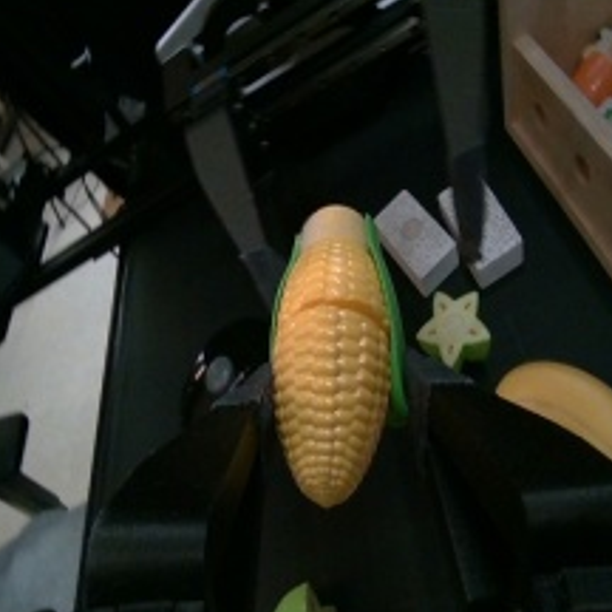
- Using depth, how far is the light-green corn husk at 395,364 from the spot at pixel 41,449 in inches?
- 77.1 in
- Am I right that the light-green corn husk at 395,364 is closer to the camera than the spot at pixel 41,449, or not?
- yes
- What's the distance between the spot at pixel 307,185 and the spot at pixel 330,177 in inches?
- 1.1 in
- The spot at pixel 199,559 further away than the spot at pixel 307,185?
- no
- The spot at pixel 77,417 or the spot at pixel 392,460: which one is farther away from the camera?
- the spot at pixel 77,417
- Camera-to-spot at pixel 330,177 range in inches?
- 19.4 in
